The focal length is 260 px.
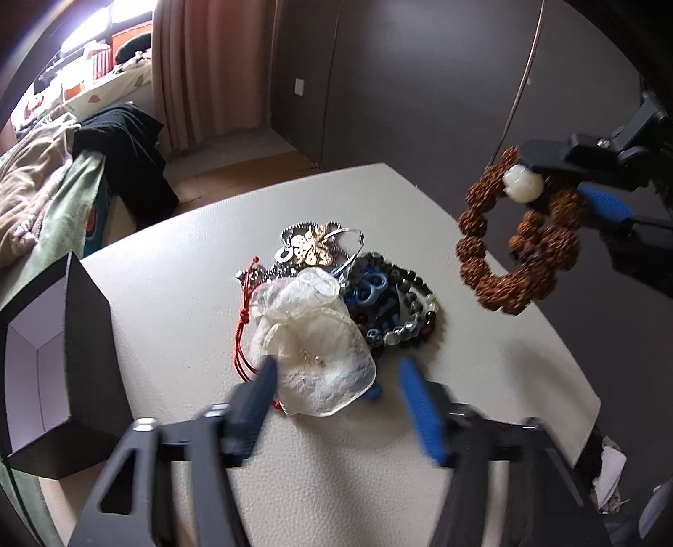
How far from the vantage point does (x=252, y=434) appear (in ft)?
0.21

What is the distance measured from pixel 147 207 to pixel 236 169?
0.52 meters

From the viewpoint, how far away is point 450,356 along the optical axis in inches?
6.03

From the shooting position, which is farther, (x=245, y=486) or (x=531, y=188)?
(x=245, y=486)

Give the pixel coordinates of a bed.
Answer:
(38, 197)

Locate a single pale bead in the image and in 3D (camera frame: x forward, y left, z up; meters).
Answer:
(523,184), at (0.077, -0.073, 0.043)

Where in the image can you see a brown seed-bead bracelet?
[510,248]

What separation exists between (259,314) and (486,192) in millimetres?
144

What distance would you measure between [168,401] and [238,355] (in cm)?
5.3

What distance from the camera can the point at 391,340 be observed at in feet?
0.46

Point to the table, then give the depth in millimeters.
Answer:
(181, 269), 169 millimeters

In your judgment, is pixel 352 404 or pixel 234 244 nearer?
pixel 352 404

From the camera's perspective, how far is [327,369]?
0.13 meters

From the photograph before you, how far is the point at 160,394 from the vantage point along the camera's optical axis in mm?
116

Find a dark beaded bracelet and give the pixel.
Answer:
(414, 316)

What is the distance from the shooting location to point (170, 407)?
0.11 metres

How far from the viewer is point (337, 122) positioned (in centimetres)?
85.3

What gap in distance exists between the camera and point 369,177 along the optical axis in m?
0.27

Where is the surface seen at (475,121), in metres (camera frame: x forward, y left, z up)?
(0.432, -0.309, 0.389)

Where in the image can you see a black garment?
[122, 155]

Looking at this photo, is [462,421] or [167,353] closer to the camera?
[462,421]

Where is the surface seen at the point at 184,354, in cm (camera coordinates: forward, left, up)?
(13.4, 9.3, -3.8)

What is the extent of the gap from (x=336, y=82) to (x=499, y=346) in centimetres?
102.9
